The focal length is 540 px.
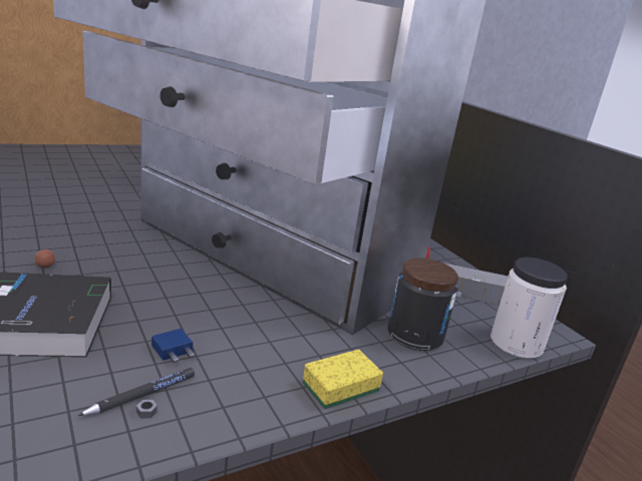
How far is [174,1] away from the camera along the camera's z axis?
0.648 m

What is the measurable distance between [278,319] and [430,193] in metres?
0.313

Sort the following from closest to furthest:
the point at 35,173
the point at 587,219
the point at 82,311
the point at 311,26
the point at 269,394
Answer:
the point at 311,26 < the point at 269,394 < the point at 82,311 < the point at 587,219 < the point at 35,173

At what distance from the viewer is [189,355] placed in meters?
0.705

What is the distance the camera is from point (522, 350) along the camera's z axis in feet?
2.642

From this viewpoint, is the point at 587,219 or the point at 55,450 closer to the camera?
the point at 55,450

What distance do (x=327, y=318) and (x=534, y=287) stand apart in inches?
12.23

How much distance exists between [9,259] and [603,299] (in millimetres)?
1016

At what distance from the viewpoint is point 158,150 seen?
98.5 cm

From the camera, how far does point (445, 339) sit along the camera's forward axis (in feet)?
2.752

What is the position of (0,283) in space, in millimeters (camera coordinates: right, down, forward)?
(-440, 59, 756)

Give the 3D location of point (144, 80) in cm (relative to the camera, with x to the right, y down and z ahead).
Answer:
(-25.5, -23.2, 78.9)

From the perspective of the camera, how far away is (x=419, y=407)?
71.0 cm

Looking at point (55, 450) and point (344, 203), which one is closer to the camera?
point (55, 450)

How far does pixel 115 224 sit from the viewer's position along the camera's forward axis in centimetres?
106.4

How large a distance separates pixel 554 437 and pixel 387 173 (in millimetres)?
706

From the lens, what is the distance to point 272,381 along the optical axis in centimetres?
69.3
